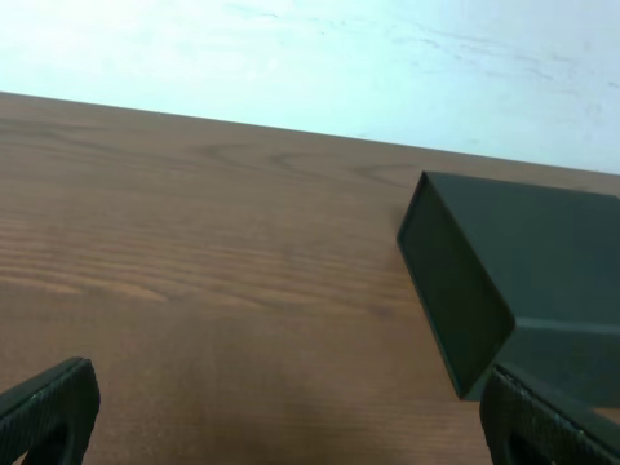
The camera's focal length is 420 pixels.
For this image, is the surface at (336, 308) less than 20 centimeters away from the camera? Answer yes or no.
no
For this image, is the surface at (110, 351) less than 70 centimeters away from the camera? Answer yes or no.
yes
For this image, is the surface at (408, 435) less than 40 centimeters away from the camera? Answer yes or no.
yes
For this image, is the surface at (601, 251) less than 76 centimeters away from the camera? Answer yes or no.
yes
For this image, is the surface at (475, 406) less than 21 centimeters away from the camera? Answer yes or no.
no
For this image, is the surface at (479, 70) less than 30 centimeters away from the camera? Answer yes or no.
no
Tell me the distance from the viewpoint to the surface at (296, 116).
61.9 centimeters
